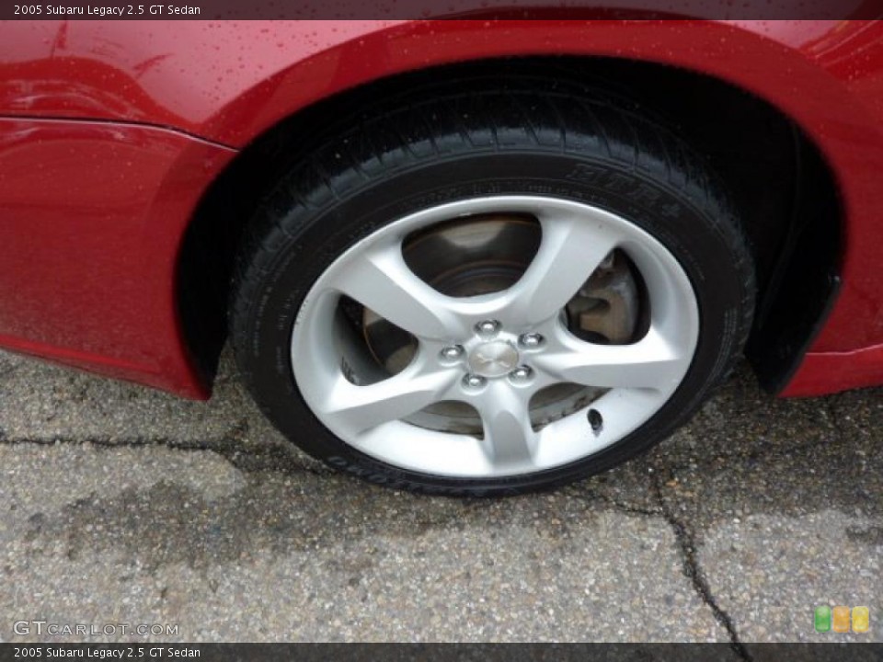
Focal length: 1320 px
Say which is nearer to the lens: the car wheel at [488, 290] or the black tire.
The black tire
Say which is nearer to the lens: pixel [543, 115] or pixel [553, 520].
Pixel [543, 115]
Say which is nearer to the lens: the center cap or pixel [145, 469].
The center cap
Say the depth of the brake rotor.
Approximately 1.60 m
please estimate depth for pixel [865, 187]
Approximately 1.41 m
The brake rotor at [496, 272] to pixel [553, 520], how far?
Approximately 0.36 m
